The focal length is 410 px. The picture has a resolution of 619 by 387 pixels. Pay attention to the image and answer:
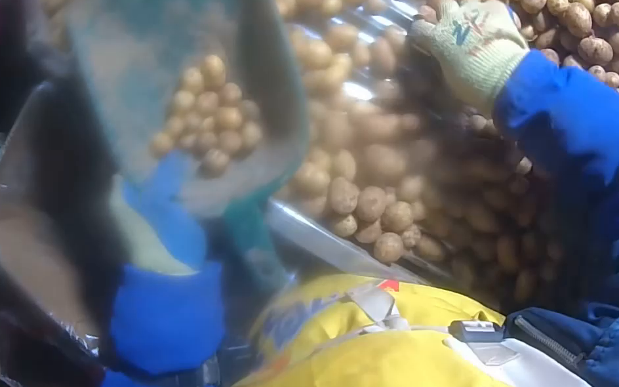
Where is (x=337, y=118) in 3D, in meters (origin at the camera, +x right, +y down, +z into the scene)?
(0.030, -0.080, 0.428)

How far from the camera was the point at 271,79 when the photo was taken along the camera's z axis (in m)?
0.355

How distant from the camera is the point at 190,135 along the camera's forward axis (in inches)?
15.04

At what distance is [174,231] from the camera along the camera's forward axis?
0.322 meters

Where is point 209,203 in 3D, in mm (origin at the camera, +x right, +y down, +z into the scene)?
(-93, 10, 372)

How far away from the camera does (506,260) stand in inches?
16.98

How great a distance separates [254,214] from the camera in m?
0.358

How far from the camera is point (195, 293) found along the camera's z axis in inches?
12.79

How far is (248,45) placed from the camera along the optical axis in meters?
0.353

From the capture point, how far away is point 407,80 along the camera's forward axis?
0.435m

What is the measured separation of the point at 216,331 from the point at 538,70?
358 millimetres

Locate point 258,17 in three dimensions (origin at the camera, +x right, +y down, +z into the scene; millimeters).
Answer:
(-47, -156, 334)

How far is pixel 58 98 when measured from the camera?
0.429 meters

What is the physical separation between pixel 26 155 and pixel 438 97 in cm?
53.6
